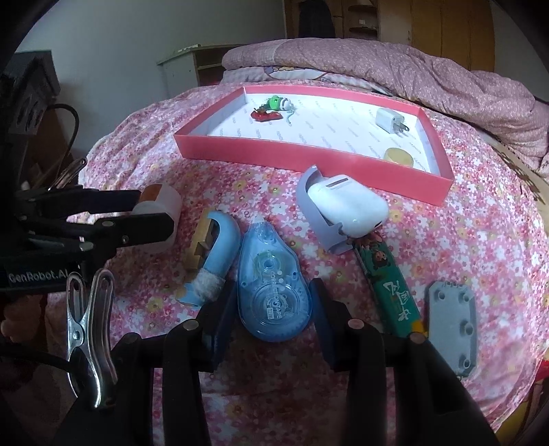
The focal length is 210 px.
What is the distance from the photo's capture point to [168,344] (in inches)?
2.44

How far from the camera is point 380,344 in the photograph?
0.062 metres

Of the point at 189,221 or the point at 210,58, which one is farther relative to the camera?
the point at 210,58

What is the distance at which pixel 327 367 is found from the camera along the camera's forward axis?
0.094m

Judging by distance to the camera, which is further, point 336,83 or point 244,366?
point 336,83

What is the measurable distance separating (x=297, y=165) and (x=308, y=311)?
12.2 centimetres

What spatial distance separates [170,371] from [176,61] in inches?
66.81

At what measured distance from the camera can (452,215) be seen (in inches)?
5.50

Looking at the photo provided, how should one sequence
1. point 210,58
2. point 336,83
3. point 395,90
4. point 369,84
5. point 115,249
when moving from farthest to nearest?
point 210,58
point 336,83
point 369,84
point 395,90
point 115,249

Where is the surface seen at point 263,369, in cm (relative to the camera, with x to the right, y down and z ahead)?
(-0.6, 7.6, 9.7)

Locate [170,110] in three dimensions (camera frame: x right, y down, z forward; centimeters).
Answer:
(-23.6, -27.1, 37.9)

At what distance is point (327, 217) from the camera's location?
0.441ft

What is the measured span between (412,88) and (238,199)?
0.716m

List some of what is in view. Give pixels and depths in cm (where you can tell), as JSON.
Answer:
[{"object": "green stick", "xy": [388, 281], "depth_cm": 11.0}, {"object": "grey holder", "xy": [313, 212], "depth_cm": 14.0}, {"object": "blue correction tape", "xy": [273, 292], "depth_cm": 11.2}, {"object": "grey plate", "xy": [451, 323]}]

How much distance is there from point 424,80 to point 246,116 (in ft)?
2.123

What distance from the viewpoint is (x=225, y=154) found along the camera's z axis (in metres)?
0.198

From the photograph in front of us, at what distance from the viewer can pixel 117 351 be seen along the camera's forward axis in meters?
0.053

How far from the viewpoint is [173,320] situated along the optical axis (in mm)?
116
